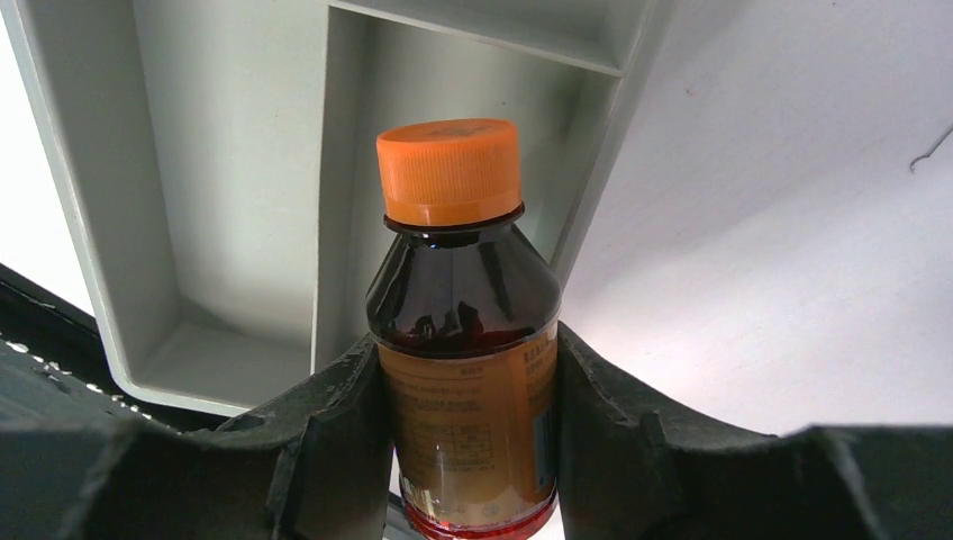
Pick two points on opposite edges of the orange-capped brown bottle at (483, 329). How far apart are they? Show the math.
Real size ≈ 4.0 cm
Edge pixels: (371, 329), (555, 329)
Size in pixels = 555 − 371 = 184 px
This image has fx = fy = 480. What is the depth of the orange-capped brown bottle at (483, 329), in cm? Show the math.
Depth = focal length × real size / size in pixels = 480 × 4.0 / 184 = 10.4 cm
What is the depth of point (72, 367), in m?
0.22
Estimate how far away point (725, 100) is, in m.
0.14
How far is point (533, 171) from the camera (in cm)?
15.6
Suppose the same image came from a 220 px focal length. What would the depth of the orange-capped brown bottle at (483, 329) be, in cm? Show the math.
Depth = focal length × real size / size in pixels = 220 × 4.0 / 184 = 4.8 cm
